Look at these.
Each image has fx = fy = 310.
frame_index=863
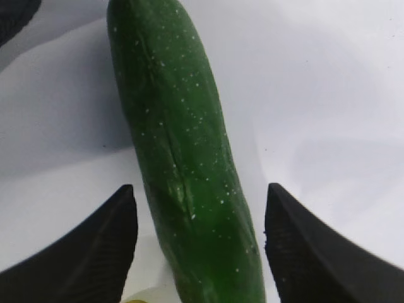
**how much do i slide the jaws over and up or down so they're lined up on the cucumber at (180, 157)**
0.007 m left; 0.020 m up

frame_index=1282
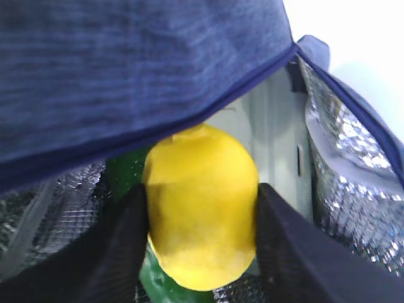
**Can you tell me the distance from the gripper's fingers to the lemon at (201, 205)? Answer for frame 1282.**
0.019 m

